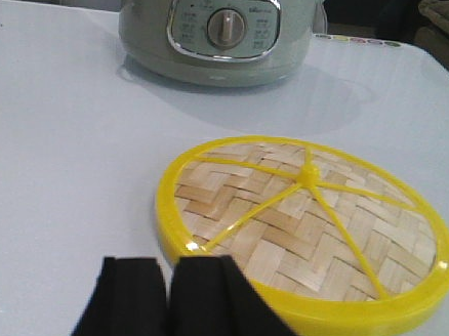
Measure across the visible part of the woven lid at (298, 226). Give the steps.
Actual span ≈ 21.4 cm
Endpoints: (179, 158), (436, 306)
Span in the image = √((436 − 179)² + (306 − 158)²) = 297 px
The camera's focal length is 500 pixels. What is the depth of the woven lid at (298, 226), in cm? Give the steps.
Distance = focal length × actual span ÷ span in the image = 500 × 21.4 ÷ 297 = 36.0 cm
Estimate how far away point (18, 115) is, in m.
0.513
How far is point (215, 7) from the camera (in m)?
0.528
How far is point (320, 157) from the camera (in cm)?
43.6
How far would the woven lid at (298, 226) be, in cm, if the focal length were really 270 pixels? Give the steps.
Distance = focal length × actual span ÷ span in the image = 270 × 21.4 ÷ 297 = 19.5 cm
